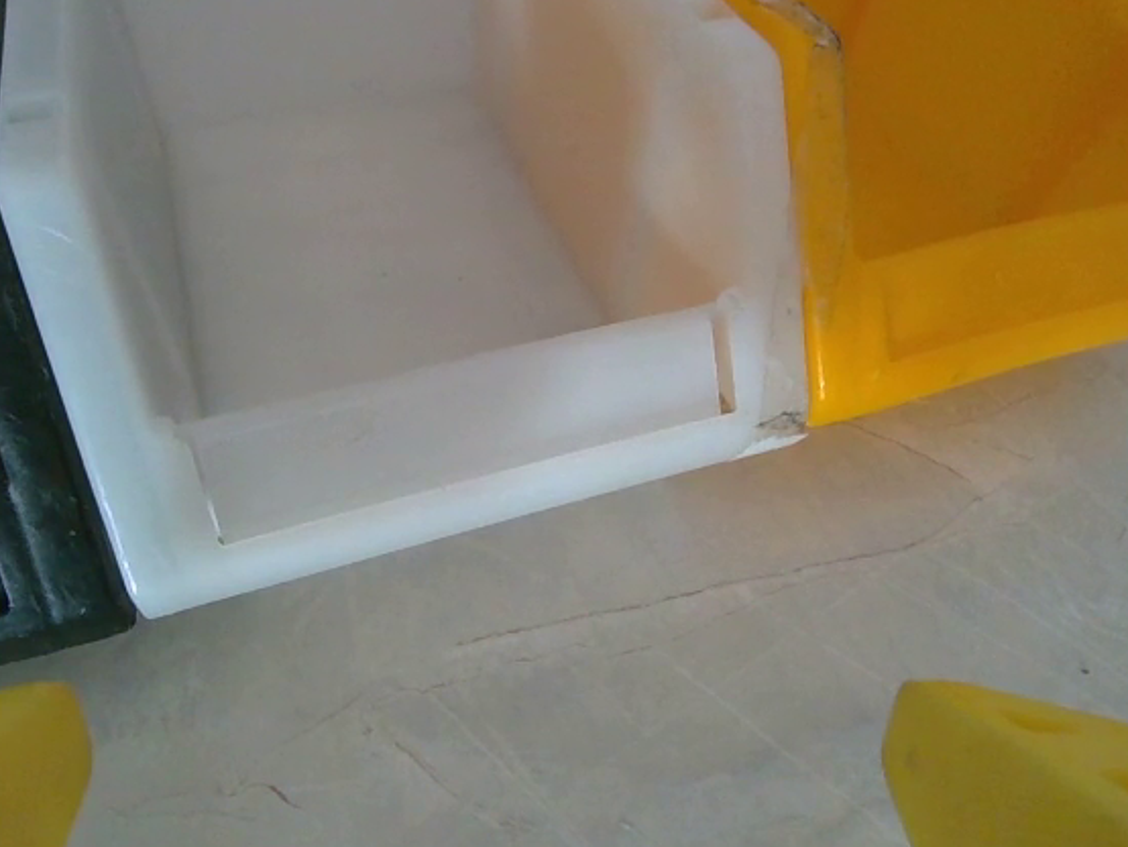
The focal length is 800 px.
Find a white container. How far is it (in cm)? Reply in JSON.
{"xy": [402, 227], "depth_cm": 22.3}
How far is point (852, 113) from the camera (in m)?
0.252
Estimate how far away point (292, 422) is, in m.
0.124
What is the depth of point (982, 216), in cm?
22.2
